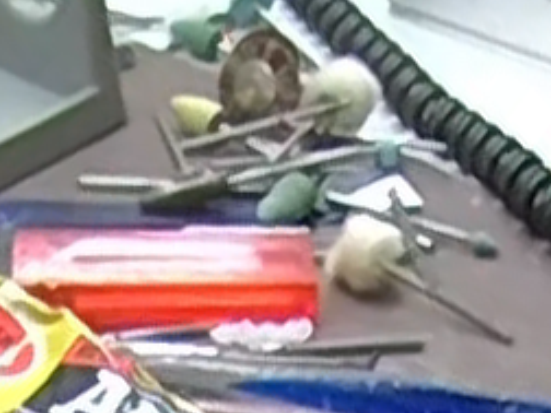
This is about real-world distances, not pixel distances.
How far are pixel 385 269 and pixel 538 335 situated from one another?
0.117ft

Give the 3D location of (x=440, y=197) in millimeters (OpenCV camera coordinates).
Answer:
(40, -2, 373)

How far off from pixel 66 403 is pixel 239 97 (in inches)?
5.52

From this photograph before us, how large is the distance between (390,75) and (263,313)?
0.369 ft

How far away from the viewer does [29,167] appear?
371 millimetres

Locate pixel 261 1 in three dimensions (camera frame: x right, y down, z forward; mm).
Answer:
(-4, -59, 449)

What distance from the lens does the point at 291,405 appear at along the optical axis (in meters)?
0.294

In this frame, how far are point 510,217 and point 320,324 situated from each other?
6.7 cm

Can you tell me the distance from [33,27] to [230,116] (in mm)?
53

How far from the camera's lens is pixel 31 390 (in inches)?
10.90

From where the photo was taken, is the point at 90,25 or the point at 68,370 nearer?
the point at 68,370

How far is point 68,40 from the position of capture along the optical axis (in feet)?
1.257

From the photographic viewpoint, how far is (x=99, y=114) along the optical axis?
1.274 ft

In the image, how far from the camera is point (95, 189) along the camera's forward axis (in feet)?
1.198

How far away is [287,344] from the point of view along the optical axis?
319mm

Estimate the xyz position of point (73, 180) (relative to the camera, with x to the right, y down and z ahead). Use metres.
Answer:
(-0.047, -0.006, 0.368)

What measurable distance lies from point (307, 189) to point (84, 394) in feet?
0.335

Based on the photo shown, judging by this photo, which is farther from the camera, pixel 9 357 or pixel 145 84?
pixel 145 84

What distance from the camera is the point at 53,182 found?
36.7cm

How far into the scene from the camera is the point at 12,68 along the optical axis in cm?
39.9
